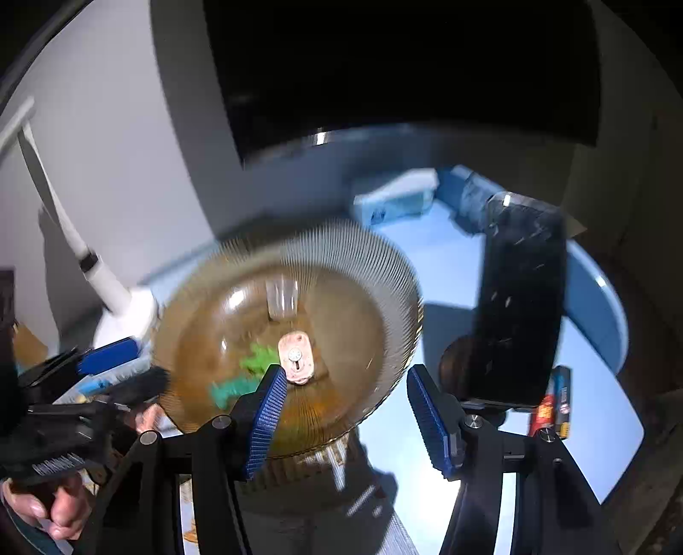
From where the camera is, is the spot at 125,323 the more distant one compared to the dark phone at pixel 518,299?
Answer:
Yes.
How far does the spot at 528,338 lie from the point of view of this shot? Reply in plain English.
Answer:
Its depth is about 0.16m.
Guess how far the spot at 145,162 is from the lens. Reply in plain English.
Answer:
Maybe 0.26m.
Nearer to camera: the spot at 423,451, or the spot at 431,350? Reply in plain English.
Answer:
It looks like the spot at 423,451 is nearer.
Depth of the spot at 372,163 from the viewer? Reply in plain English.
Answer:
0.41m, roughly.
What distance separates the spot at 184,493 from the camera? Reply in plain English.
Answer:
0.17m from the camera.
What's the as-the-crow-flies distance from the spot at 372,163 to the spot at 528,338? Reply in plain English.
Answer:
My estimate is 0.38m.
